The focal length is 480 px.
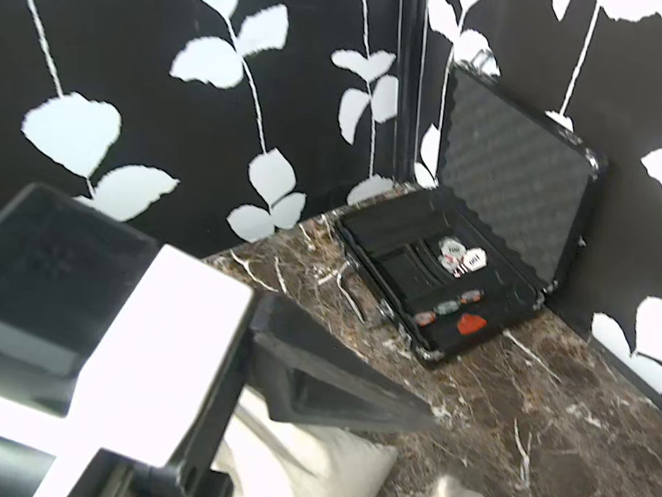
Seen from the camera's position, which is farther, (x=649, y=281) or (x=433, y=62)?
(x=433, y=62)

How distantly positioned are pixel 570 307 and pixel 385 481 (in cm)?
37.7

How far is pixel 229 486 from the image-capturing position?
7.85 inches

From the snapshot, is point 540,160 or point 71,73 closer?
point 540,160

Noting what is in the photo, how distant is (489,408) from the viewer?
1.842ft

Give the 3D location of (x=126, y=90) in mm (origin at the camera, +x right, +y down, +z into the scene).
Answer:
(-249, -185, 669)

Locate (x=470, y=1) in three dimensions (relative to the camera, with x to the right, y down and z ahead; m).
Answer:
(0.208, -0.335, 0.674)

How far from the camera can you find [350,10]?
2.442 ft

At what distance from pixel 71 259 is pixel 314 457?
37.3cm

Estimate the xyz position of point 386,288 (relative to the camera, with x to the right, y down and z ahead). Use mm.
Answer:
(84, 54, 662)

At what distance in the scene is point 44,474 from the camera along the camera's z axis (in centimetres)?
16.4

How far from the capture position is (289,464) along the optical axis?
1.371ft

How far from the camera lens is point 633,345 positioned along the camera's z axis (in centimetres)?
59.8

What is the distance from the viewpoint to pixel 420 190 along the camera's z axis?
83.4cm

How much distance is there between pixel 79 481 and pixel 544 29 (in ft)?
2.089

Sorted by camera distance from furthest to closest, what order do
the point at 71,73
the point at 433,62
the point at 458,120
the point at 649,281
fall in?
the point at 433,62 > the point at 458,120 > the point at 71,73 > the point at 649,281

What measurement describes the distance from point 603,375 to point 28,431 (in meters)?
0.652

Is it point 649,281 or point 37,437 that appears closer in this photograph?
point 37,437

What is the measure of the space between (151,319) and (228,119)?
681 mm

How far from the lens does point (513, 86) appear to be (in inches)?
25.66

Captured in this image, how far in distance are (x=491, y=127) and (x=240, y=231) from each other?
17.67 inches

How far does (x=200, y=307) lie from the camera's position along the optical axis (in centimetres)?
10.7

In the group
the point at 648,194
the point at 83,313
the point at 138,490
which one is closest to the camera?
the point at 83,313
